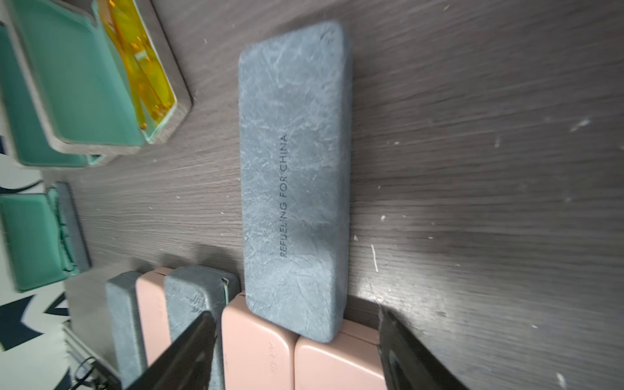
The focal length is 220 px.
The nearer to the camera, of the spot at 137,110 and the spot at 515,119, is the spot at 515,119.
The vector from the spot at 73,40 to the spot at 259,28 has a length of 20 cm.
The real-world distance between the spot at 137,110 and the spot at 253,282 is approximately 19 cm.
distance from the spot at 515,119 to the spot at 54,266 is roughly 65 cm
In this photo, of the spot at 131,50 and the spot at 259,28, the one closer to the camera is the spot at 259,28.
